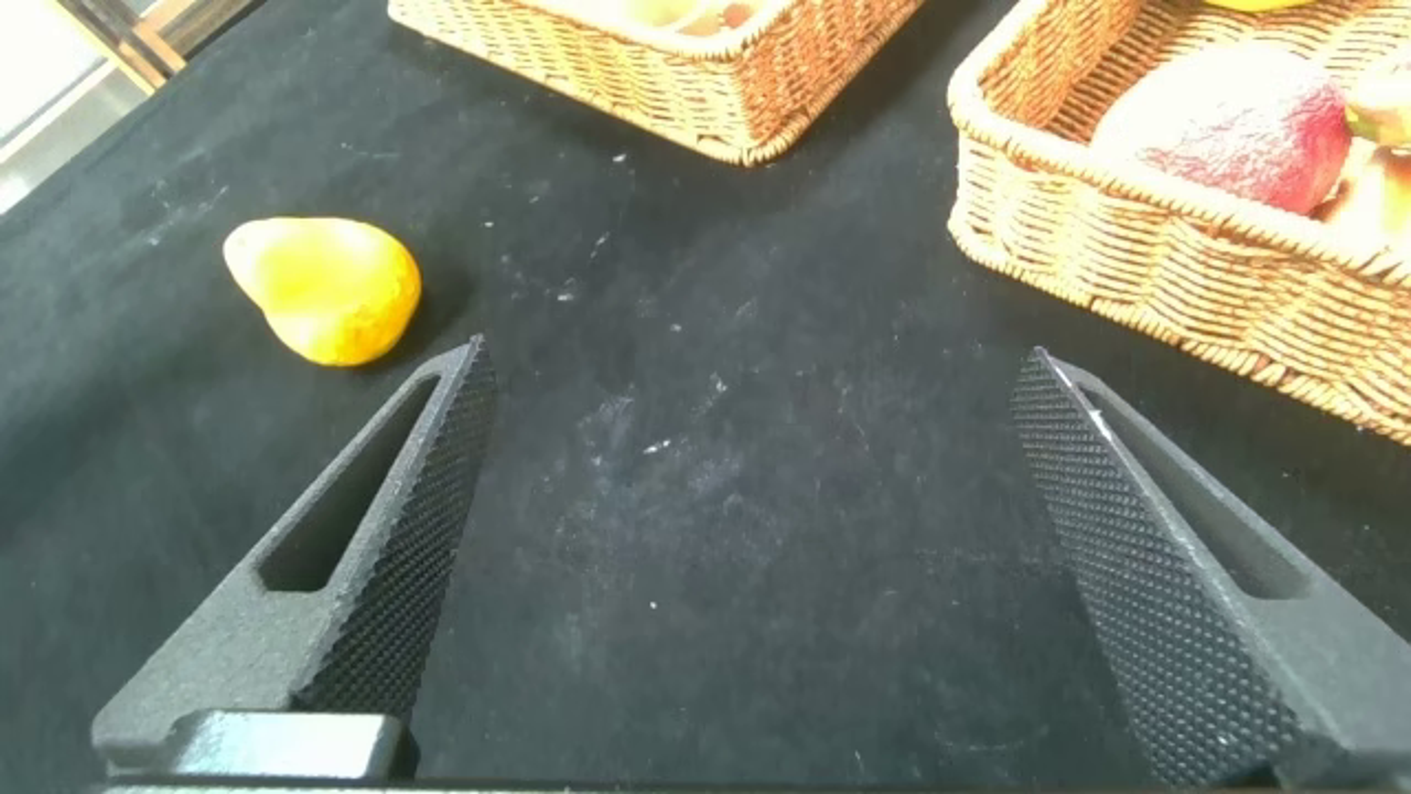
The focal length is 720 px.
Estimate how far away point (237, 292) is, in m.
0.435
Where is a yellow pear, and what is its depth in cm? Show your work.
Pixel: (325, 287)
Endpoints: (322, 217), (322, 365)
Span in the image = 365 - 217 = 148 px
Physical span ≈ 7.0 cm
Distance from the camera = focal length × physical span / span in the image = 720 × 7.0 / 148 = 34.1 cm
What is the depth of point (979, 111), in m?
0.239
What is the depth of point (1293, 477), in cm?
22.0
